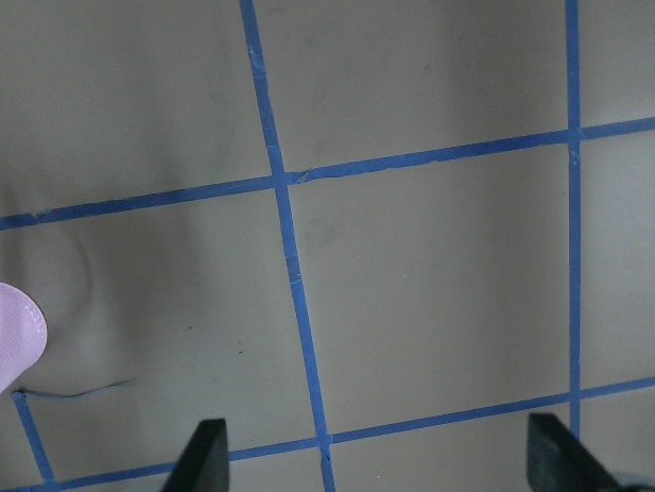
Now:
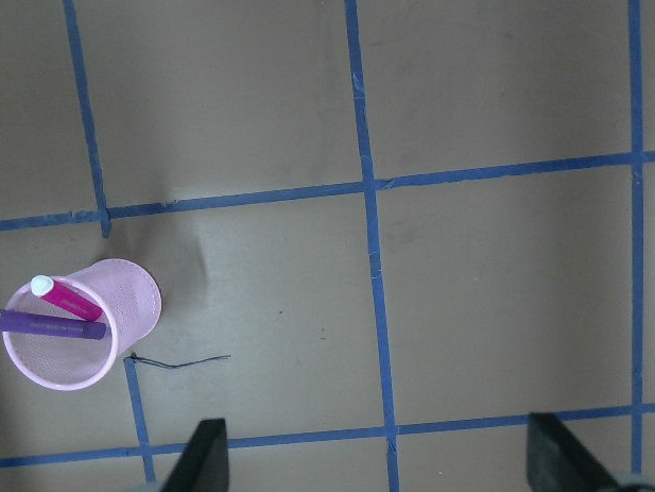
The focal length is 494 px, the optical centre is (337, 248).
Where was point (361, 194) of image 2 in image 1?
[271, 191]
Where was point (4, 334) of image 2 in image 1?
out of view
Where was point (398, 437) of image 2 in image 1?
[332, 446]
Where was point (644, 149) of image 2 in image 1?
[582, 125]
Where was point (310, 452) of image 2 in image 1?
[238, 470]
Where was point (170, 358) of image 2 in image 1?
[66, 388]
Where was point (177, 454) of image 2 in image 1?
[89, 487]
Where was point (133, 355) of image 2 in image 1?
[21, 388]
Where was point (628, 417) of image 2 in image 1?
[567, 404]
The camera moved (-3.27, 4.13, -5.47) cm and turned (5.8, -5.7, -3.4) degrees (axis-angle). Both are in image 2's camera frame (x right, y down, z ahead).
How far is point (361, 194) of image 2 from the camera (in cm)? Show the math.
Same point in image 1: (271, 191)
Lens distortion: small
With the camera's turn undone = (271, 191) rotated by (-5.8, 5.7, 3.4) degrees = (323, 239)
Disparity in y = 239 - 194 = 45 px
Pixels from centre = 239 - 248 = -9 px
Depth = (focal length × move down - pixels from centre × move ahead) / disparity = (494 × 4.13 - (-9) × (-5.47)) / 45 = (2040.22 - 49.23) / 45 = 1990.99 / 45 = 44.2 cm
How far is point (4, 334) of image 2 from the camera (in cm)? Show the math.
Same point in image 1: out of view, so can't triangulate
Depth by eye ≈ 38.0 cm
